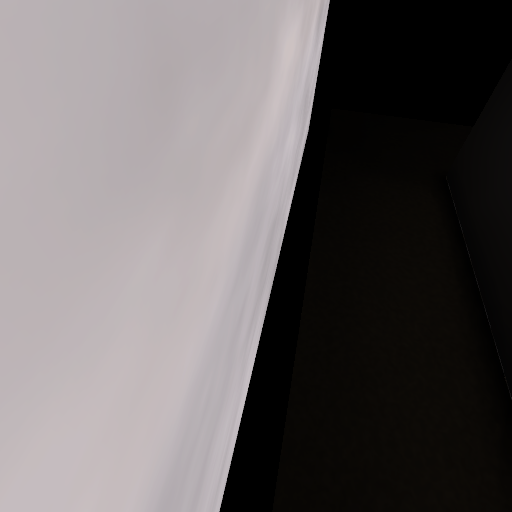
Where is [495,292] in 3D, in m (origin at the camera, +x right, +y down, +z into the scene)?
(1.732, 0.264, 2.320)

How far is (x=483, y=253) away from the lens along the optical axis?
2.56 meters

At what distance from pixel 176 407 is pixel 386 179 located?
138.51 inches

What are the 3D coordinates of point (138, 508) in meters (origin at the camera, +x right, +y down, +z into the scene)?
(-0.151, 0.325, 0.413)

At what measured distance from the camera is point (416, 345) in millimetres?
2200

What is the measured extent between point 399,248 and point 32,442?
9.706 feet

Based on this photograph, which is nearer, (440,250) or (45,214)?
(45,214)

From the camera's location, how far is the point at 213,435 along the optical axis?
94.5 cm

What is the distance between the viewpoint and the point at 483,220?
2647mm

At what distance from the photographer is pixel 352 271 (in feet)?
8.57

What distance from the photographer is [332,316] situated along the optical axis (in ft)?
7.64

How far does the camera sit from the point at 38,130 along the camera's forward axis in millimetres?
160

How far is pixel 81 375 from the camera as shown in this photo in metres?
0.23

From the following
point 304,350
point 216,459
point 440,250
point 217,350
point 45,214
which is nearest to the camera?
point 45,214

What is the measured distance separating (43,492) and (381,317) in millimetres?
2387

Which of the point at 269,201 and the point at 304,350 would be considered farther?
the point at 304,350

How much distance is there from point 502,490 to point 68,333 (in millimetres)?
2346

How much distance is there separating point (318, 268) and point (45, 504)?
8.169 feet

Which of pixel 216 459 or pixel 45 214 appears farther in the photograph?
pixel 216 459

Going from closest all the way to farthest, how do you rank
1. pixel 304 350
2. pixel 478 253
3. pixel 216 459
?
pixel 216 459 → pixel 304 350 → pixel 478 253

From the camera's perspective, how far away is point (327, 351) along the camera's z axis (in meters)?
2.15

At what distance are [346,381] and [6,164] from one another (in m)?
2.16

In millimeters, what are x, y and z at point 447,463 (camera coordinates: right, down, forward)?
(1042, 1129, 1746)
